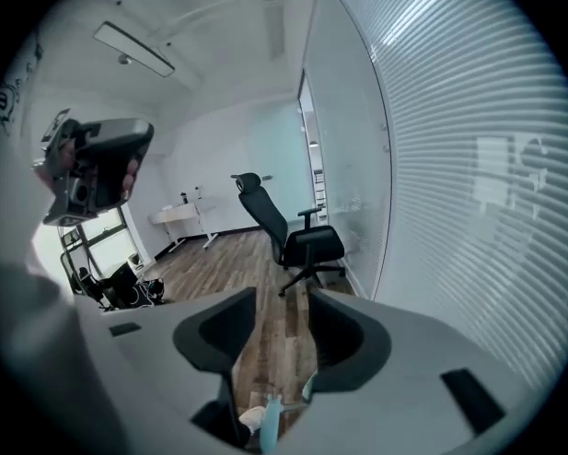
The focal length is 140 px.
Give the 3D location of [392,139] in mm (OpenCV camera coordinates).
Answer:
(461, -370, 430)

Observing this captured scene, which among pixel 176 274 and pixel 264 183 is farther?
pixel 264 183

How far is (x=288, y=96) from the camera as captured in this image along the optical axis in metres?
1.920

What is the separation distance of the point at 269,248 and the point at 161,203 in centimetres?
267.7

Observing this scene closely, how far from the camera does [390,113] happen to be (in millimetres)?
379

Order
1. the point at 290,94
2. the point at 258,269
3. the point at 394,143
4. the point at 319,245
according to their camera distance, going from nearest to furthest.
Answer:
1. the point at 394,143
2. the point at 319,245
3. the point at 258,269
4. the point at 290,94

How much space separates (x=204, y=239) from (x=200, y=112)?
270.5cm

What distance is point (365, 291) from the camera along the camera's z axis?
0.946 metres

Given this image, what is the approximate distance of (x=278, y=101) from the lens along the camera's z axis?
1.962m

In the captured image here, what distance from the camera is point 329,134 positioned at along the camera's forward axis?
110.9 centimetres

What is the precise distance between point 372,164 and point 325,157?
2.836 ft

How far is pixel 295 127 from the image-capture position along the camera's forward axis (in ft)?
7.069

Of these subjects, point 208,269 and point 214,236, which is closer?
point 208,269

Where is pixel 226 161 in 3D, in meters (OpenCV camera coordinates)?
(-1.099, -1.253, 2.385)

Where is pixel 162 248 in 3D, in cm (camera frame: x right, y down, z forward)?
(-264.2, 47.3, 245.2)

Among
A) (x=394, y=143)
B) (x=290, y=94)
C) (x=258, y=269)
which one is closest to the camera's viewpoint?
(x=394, y=143)

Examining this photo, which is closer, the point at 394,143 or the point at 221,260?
the point at 394,143

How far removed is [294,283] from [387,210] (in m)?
0.991

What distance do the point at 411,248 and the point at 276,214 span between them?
1.031 m

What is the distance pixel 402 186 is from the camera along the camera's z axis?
17.83 inches

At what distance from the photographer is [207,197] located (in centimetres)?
264.3

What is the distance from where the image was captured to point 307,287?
1.295 metres

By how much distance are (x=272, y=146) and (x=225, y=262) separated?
2.126m
